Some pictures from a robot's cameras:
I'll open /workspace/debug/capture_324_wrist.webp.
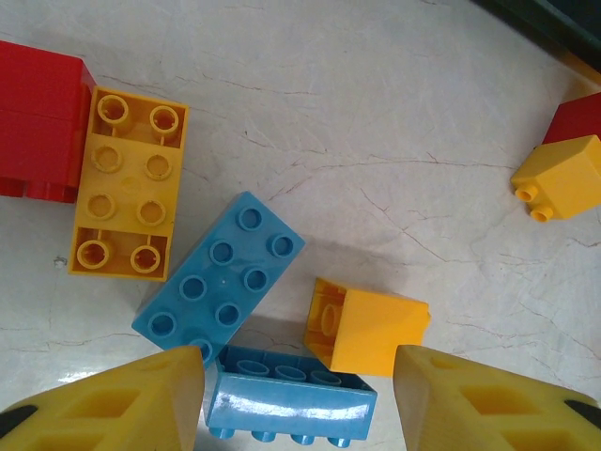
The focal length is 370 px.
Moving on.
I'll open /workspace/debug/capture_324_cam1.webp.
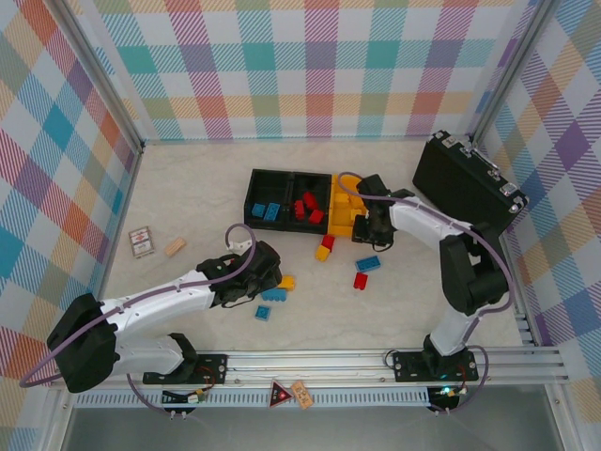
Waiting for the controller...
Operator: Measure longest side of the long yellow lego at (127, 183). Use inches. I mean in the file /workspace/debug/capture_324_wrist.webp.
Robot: 2.5in.
